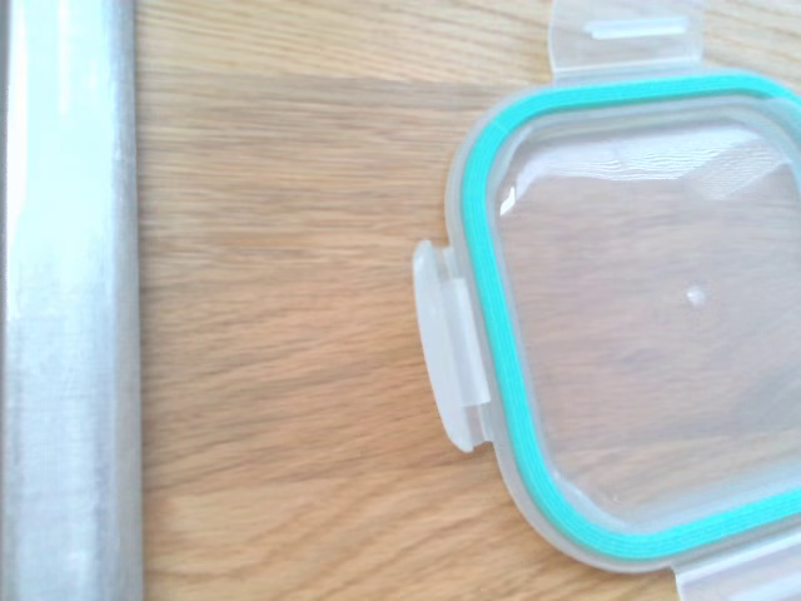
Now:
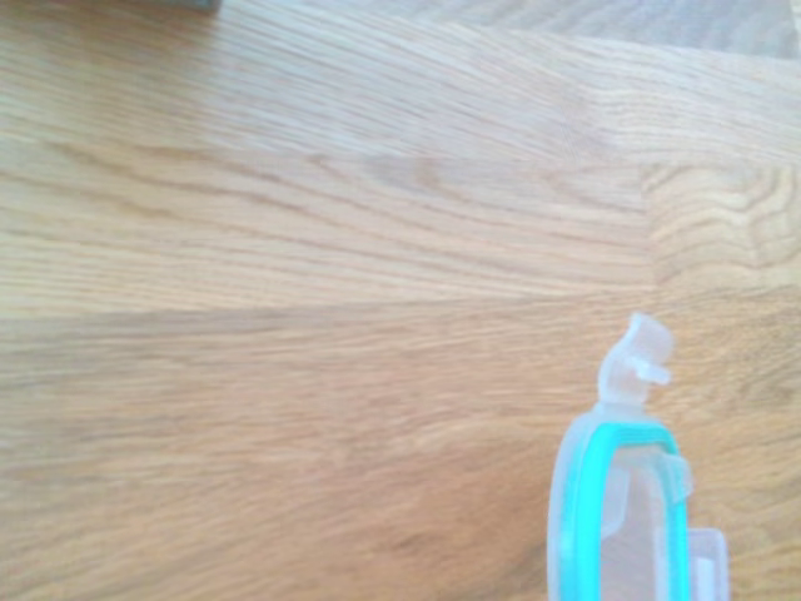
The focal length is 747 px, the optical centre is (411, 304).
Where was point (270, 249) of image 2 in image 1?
[474, 20]
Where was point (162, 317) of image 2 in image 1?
[362, 84]
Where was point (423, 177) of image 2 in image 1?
out of view
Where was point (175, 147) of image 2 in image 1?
out of view
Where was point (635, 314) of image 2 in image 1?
out of view
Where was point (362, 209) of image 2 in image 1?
out of view
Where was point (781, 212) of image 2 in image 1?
out of view
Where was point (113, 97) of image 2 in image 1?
out of view
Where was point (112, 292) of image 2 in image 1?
[311, 53]
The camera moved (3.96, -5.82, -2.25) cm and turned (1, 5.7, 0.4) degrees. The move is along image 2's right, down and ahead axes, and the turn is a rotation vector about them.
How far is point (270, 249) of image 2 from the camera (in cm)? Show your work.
Match in image 1: (474, 20)
Lens distortion: small
Without the rotation = (474, 20) rotated by (-1, -5.7, -0.4) degrees = (397, 36)
Disparity in y = 36 - 249 = -213 px
Pixels from centre = 36 - 304 = -268 px
Depth = (focal length * move down - pixels from centre * move ahead) / disparity = (747 * (-5.82) - (-268) * (-2.25)) / (-213) = (-4347.54 - 603) / (-213) = -4950.54 / (-213) = 23.2 cm
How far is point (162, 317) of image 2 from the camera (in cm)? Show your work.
Match in image 1: (362, 84)
Lens distortion: small
Without the rotation = (362, 84) rotated by (-1, -5.7, -0.4) degrees = (286, 96)
Disparity in y = 96 - 317 = -221 px
Pixels from centre = 96 - 304 = -208 px
Depth = (focal length * move down - pixels from centre * move ahead) / disparity = (747 * (-5.82) - (-208) * (-2.25)) / (-221) = (-4347.54 - 468) / (-221) = -4815.54 / (-221) = 21.8 cm
